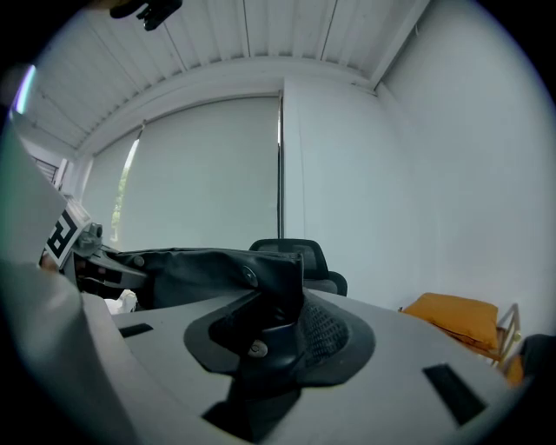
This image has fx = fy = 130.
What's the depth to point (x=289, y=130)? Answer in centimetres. approximately 78.5 centimetres
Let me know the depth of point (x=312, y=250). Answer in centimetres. approximately 54.9 centimetres
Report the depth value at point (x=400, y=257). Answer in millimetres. approximately 718 millimetres
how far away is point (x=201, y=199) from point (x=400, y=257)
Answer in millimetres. approximately 1558 millimetres
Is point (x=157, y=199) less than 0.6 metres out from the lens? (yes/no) no
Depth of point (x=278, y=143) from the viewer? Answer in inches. approximately 40.2 inches
